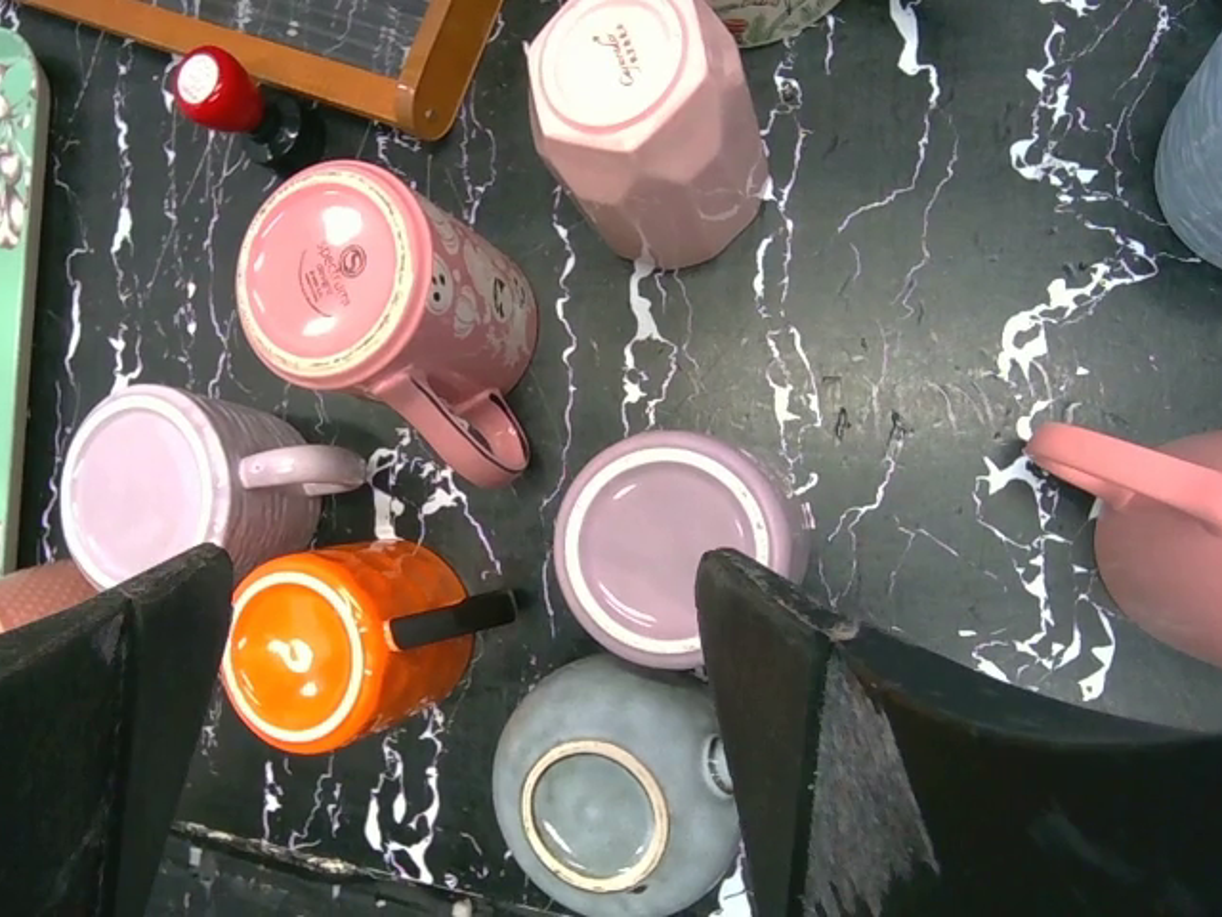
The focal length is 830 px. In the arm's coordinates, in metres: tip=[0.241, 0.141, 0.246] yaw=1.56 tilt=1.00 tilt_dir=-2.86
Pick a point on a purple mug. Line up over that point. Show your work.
Purple mug: pixel (673, 497)
Where the gripper would land: (651, 543)
Gap right in the image ≈ 0.008 m
Gap up in the image ≈ 0.016 m
Image right, in the arm's axes = (cos(yaw), sin(yaw)) = (cos(1.56), sin(1.56)) = (0.011, 1.000)
Image up, in the arm's axes = (-sin(yaw), cos(yaw)) = (-1.000, 0.011)
Move = gap right × image right + gap up × image up = 0.008 × (0.011, 1.000) + 0.016 × (-1.000, 0.011) = (-0.016, 0.008) m
Goal = tip + move = (0.241, 0.141) + (-0.016, 0.008) = (0.225, 0.149) m
Distance to move = √((-0.016)² + 0.008²) = 0.018 m
Lined up already (within 0.02 m)? 0.018 < 0.02, so yes
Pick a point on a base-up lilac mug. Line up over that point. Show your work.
Base-up lilac mug: pixel (189, 472)
Where the gripper would land: (651, 543)
Gap right in the image ≈ -0.204 m
Gap up in the image ≈ 0.031 m
Image right, in the arm's axes = (cos(yaw), sin(yaw)) = (cos(1.56), sin(1.56)) = (0.011, 1.000)
Image up, in the arm's axes = (-sin(yaw), cos(yaw)) = (-1.000, 0.011)
Move = gap right × image right + gap up × image up = -0.204 × (0.011, 1.000) + 0.031 × (-1.000, 0.011) = (-0.033, -0.204) m
Goal = tip + move = (0.241, 0.141) + (-0.033, -0.204) = (0.208, -0.063) m
Distance to move = √((-0.033)² + (-0.204)²) = 0.207 m
Lined up already (within 0.02 m)? 0.207 ≥ 0.02, so no
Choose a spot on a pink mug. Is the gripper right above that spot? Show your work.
Pink mug: pixel (386, 306)
Where the gripper would land: (651, 543)
Gap right in the image ≈ -0.086 m
Gap up in the image ≈ 0.084 m
Image right, in the arm's axes = (cos(yaw), sin(yaw)) = (cos(1.56), sin(1.56)) = (0.011, 1.000)
Image up, in the arm's axes = (-sin(yaw), cos(yaw)) = (-1.000, 0.011)
Move = gap right × image right + gap up × image up = -0.086 × (0.011, 1.000) + 0.084 × (-1.000, 0.011) = (-0.085, -0.085) m
Goal = tip + move = (0.241, 0.141) + (-0.085, -0.085) = (0.156, 0.056) m
Distance to move = √((-0.085)² + (-0.085)²) = 0.120 m
Lined up (within 0.02 m)? 0.120 ≥ 0.02, so no
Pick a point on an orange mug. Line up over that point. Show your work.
Orange mug: pixel (358, 616)
Where the gripper would land: (651, 543)
Gap right in the image ≈ -0.119 m
Gap up in the image ≈ -0.029 m
Image right, in the arm's axes = (cos(yaw), sin(yaw)) = (cos(1.56), sin(1.56)) = (0.011, 1.000)
Image up, in the arm's axes = (-sin(yaw), cos(yaw)) = (-1.000, 0.011)
Move = gap right × image right + gap up × image up = -0.119 × (0.011, 1.000) + (-0.029) × (-1.000, 0.011) = (0.028, -0.119) m
Goal = tip + move = (0.241, 0.141) + (0.028, -0.119) = (0.269, 0.022) m
Distance to move = √(0.028² + (-0.119)²) = 0.122 m
Lined up already (within 0.02 m)? 0.122 ≥ 0.02, so no
